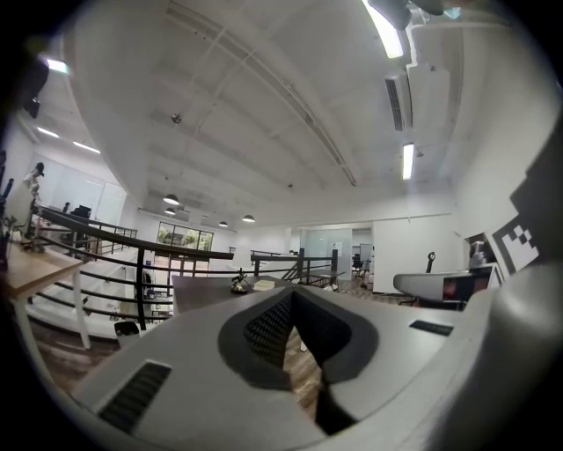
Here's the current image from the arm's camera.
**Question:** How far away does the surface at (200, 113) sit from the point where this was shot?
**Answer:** 189.8cm.

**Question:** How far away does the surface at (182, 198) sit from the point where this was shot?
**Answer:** 519.6cm.

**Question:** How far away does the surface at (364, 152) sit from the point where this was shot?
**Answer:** 269.2cm.

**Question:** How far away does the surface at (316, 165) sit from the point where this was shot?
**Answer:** 353.6cm.

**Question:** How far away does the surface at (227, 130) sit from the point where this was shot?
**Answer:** 243.9cm.

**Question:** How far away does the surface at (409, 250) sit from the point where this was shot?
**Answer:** 289.1cm.

